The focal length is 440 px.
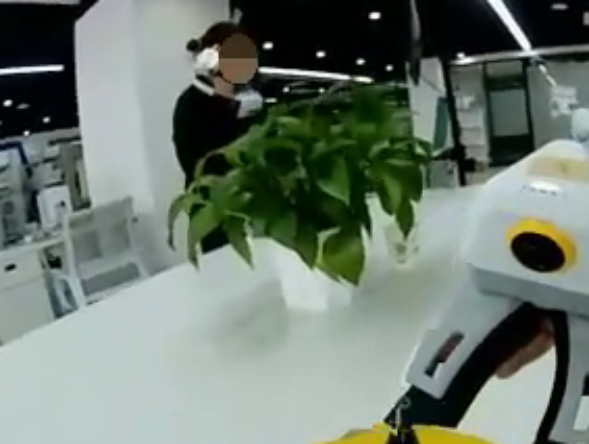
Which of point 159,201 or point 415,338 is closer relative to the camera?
point 415,338

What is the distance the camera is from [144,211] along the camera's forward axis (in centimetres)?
315.6

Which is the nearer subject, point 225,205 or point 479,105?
point 225,205

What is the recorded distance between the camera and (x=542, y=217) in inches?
5.47

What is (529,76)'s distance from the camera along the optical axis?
4.710 m

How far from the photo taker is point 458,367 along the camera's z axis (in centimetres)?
17.9

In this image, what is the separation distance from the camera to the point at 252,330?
64.8 centimetres

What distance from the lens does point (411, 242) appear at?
779 millimetres

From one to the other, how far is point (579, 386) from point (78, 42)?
4.286 m

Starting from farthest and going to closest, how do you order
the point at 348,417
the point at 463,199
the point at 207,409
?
the point at 463,199 > the point at 207,409 > the point at 348,417

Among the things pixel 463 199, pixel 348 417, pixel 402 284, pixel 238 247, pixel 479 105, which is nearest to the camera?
pixel 348 417

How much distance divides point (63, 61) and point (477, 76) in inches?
199.22

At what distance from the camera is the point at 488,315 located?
0.185 m

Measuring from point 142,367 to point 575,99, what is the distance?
5.794m

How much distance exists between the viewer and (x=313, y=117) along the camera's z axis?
0.649 m

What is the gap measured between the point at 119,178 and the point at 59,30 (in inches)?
78.71

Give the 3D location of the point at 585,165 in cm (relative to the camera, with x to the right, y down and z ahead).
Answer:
(10.8, -2.2, 13.8)

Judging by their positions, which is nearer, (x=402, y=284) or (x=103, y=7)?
(x=402, y=284)

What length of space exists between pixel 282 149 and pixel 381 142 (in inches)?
5.54

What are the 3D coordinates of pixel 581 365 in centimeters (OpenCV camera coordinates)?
(11.5, 6.1, 14.6)

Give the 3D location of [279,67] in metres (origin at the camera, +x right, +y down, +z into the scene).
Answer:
(-0.241, -1.908, 5.282)

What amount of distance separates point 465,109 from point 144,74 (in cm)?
376.4

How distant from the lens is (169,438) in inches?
15.74
